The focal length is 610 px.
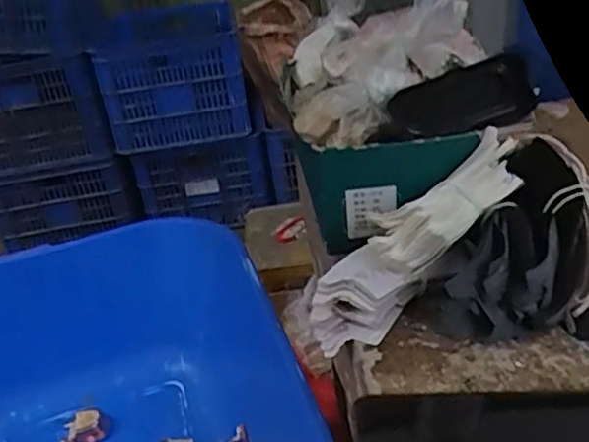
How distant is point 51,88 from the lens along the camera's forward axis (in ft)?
6.879

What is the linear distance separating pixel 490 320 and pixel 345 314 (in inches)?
3.82

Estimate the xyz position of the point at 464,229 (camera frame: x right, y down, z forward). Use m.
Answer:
(0.117, 0.006, 0.423)

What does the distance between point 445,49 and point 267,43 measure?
1.727 m

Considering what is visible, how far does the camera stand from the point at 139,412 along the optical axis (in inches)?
29.27

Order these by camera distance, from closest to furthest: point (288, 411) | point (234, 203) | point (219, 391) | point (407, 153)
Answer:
point (407, 153) < point (288, 411) < point (219, 391) < point (234, 203)

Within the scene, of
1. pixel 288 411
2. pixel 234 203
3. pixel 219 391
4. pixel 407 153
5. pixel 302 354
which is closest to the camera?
pixel 407 153

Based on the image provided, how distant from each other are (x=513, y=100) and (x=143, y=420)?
1.775ft

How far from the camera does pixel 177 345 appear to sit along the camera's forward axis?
78.3 centimetres

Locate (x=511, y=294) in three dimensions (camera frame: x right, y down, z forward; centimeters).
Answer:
(14.0, 4.7, 39.7)

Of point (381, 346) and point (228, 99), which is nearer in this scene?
point (381, 346)

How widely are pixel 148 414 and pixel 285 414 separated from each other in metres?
0.218

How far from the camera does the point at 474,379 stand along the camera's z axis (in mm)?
384

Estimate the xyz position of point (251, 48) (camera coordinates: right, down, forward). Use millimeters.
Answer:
(-150, -595, 2123)

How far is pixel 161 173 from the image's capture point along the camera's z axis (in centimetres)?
201.2

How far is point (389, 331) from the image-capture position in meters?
0.431

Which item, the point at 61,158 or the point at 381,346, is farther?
the point at 61,158

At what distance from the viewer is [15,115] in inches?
68.60

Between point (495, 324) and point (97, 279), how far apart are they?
2.018ft

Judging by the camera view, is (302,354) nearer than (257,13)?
Yes

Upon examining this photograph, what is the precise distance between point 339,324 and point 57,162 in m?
1.640

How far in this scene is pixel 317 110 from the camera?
1.638 ft

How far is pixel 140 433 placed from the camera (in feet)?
2.321
